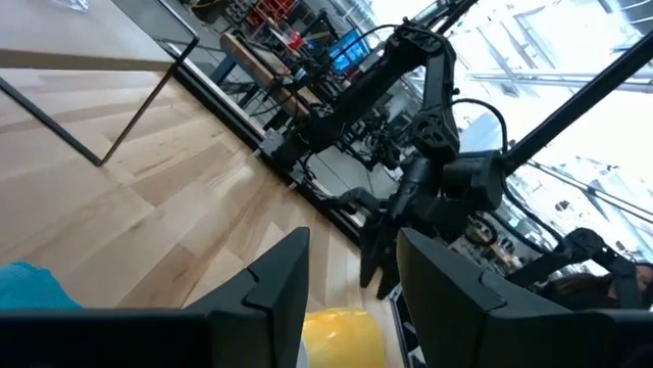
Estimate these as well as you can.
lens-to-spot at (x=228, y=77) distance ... 1.80 metres.
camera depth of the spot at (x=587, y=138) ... 3.98 metres.
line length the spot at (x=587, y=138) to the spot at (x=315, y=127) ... 4.57 metres.
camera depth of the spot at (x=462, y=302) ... 0.07 metres.
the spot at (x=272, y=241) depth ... 0.53 metres.
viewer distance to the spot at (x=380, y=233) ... 0.45 metres.
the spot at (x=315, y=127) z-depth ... 0.73 metres.
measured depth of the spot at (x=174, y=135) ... 0.54 metres.
